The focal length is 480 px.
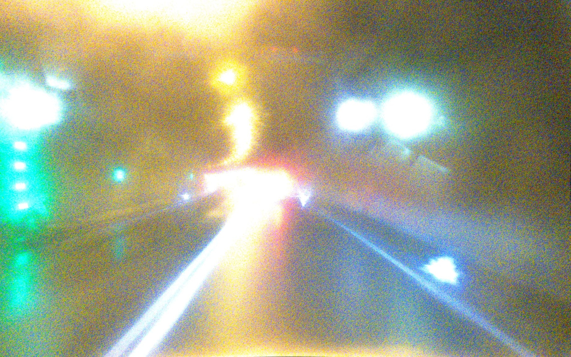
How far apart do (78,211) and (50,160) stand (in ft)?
9.32

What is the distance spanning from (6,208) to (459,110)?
1067cm

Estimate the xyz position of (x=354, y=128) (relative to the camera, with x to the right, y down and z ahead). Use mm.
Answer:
(2697, -1866, 20057)

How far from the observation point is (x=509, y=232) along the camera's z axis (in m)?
7.87

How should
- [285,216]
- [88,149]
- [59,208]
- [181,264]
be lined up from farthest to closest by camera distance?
[285,216] > [88,149] > [59,208] > [181,264]

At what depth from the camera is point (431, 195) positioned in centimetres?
1195

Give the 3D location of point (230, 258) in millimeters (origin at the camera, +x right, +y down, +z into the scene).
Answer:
(-1123, 1467, 8955)

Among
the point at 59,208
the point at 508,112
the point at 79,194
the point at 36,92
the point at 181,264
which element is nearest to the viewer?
the point at 181,264

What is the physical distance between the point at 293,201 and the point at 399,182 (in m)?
15.2

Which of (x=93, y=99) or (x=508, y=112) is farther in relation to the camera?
(x=93, y=99)

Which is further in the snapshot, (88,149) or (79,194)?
(88,149)

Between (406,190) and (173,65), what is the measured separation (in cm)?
866

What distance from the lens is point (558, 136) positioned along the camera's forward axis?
22.4 ft

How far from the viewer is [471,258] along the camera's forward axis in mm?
8654

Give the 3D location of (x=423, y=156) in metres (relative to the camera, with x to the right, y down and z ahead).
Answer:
(3.55, -0.49, 12.79)

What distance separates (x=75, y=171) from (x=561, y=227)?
45.6 ft

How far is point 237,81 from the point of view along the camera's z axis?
59.7 feet

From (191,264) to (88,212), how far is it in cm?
1020

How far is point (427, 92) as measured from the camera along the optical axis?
1193 cm

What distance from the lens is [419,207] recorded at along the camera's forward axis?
41.6ft

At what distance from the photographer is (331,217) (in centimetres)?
1855

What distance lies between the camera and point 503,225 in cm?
820
